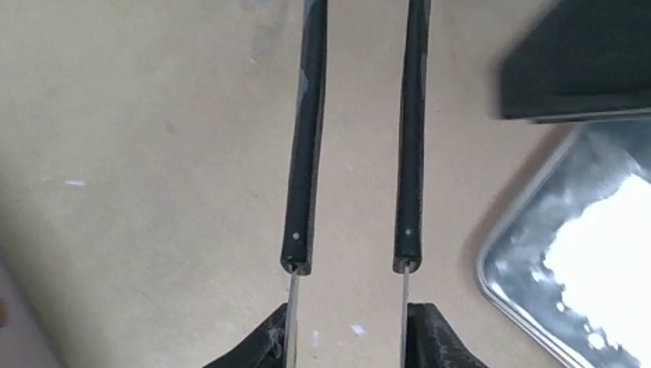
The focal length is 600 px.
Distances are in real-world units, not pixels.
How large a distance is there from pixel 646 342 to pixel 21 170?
1.065ft

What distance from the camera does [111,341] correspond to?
304 mm

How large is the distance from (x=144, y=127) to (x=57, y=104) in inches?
1.72

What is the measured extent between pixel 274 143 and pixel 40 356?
0.150 m

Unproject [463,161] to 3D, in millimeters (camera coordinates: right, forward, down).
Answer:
(70, 297, -11)

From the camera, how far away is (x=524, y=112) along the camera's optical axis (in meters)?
0.122

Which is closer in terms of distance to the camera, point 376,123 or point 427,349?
point 427,349

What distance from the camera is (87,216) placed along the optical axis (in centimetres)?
30.7

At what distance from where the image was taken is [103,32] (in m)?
0.309

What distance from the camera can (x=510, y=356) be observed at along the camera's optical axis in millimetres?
292

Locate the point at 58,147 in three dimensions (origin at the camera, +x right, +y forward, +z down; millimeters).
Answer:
(-129, 308, -17)

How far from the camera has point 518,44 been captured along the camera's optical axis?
122mm

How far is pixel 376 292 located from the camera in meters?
0.297

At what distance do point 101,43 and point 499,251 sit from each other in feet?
0.726

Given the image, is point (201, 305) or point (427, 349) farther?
point (201, 305)

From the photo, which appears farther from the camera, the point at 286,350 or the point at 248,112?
the point at 248,112

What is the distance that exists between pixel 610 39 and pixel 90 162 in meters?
0.259

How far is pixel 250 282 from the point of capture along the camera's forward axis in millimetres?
301

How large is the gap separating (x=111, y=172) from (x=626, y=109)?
0.254 meters

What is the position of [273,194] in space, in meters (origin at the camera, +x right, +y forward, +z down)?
(-0.025, 0.302, 0.006)

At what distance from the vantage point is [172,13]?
0.307m
